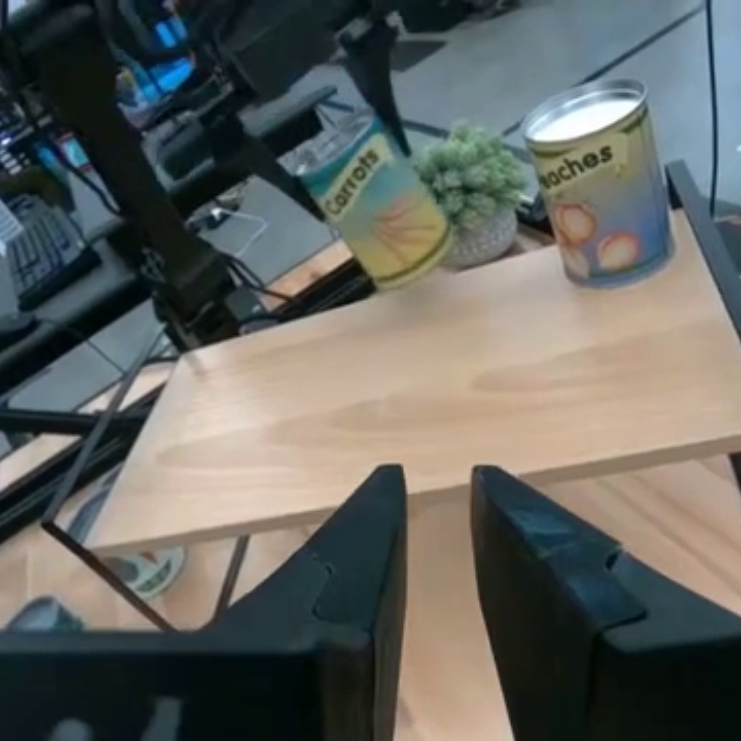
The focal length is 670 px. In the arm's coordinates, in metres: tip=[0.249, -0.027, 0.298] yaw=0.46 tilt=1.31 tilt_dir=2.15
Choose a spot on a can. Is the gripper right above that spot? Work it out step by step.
Can: pixel (589, 140)
Going straight down, the gripper lands: below the image
Gap right in the image ≈ 0.076 m
Gap up in the image ≈ 0.265 m
Image right, in the arm's axes = (cos(yaw), sin(yaw)) = (cos(0.46), sin(0.46)) = (0.896, 0.444)
Image up, in the arm's axes = (-sin(yaw), cos(yaw)) = (-0.444, 0.896)
Move = gap right × image right + gap up × image up = 0.076 × (0.896, 0.444) + 0.265 × (-0.444, 0.896) = (-0.050, 0.271) m
Goal = tip + move = (0.249, -0.027) + (-0.050, 0.271) = (0.199, 0.244) m
Distance to move = √((-0.050)² + 0.271²) = 0.276 m
Lined up (within 0.02 m)? 0.276 ≥ 0.02, so no
